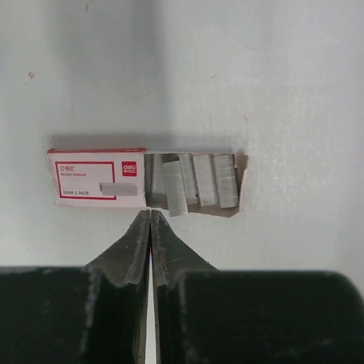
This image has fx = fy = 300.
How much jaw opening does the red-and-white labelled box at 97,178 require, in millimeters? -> ~38 mm
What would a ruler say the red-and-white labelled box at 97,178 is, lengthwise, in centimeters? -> ~6.4 cm
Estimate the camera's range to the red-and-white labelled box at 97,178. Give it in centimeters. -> ~19.5 cm
